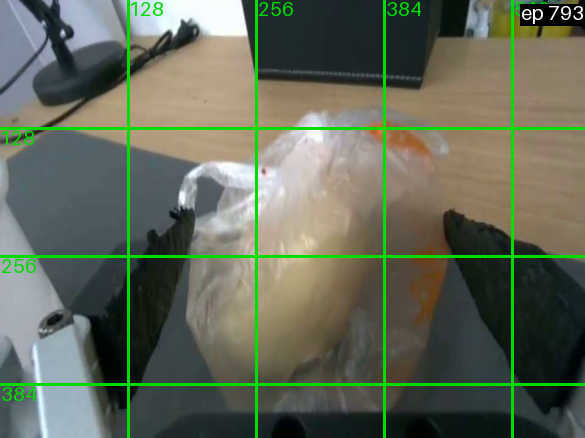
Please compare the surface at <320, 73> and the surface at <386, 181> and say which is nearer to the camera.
surface at <386, 181>

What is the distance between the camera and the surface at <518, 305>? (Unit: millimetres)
85

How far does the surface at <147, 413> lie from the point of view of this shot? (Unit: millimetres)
157

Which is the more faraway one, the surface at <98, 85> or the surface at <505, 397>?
surface at <98, 85>

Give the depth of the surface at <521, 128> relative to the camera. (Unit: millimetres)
236

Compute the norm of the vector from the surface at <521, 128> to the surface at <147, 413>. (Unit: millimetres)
301

